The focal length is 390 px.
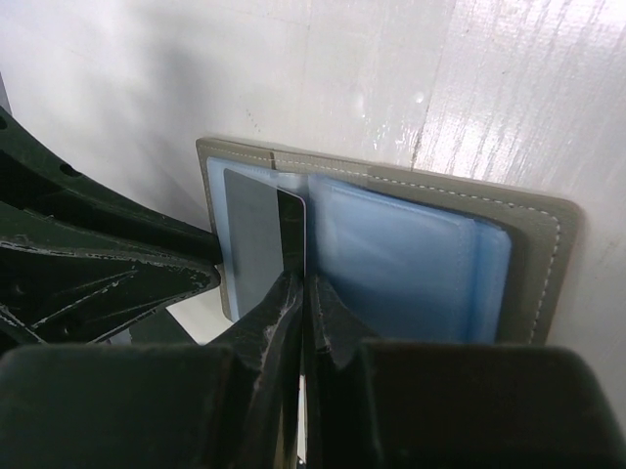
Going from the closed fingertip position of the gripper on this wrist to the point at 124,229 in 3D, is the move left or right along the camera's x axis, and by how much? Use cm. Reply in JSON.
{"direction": "left", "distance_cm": 8.5}

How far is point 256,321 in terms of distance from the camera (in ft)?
0.30

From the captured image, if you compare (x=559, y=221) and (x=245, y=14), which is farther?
(x=245, y=14)

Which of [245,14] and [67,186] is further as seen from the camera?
[67,186]

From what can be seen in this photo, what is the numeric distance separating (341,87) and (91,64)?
0.22m

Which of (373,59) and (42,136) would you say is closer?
(373,59)

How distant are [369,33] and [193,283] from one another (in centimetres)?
13.3

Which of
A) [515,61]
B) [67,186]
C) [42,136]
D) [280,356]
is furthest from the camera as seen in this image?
[42,136]

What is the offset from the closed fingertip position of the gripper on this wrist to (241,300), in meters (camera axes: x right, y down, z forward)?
(-0.034, 0.018, 0.054)

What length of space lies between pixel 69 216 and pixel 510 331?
0.18 meters

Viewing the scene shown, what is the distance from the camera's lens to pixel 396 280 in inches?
4.95

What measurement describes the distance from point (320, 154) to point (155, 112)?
0.420ft

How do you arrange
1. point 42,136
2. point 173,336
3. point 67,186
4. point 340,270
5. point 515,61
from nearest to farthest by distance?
1. point 515,61
2. point 340,270
3. point 67,186
4. point 173,336
5. point 42,136

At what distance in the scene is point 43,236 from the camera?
0.15 meters

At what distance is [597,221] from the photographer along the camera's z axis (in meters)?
0.09

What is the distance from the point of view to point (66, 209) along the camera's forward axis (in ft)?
0.56

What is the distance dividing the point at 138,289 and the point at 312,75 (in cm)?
12.3

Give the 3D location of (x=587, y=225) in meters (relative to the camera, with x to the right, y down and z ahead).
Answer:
(0.064, -0.001, 0.087)

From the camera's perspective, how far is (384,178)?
4.83 inches

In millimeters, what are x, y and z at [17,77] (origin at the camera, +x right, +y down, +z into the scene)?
(-330, -173, 427)

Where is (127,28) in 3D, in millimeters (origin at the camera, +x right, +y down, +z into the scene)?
(-102, -113, 212)

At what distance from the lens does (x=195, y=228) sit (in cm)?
19.7

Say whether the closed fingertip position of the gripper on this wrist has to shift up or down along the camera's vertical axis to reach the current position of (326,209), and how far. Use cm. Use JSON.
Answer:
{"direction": "up", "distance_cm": 2.7}

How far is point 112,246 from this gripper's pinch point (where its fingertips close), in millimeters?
85

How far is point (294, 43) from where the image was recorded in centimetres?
13.2

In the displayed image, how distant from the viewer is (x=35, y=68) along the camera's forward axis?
365 mm

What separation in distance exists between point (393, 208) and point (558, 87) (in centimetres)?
5.2
